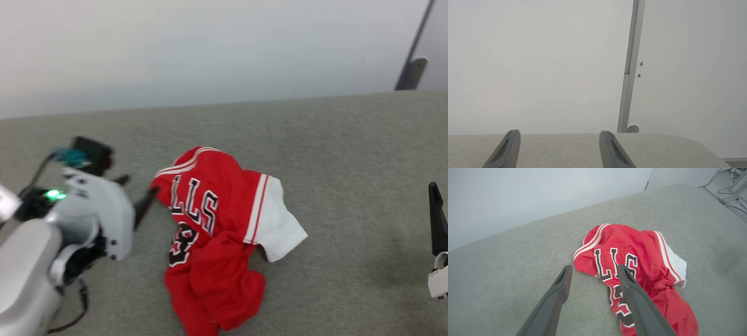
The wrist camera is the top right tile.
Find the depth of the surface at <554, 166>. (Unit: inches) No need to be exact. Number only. 13
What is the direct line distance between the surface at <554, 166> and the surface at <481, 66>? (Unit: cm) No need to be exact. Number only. 36
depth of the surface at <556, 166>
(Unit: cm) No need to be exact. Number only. 33
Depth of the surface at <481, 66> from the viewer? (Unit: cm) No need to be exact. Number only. 51
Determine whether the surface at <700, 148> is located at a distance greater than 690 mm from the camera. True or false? False
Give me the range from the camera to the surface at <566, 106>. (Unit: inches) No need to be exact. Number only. 24
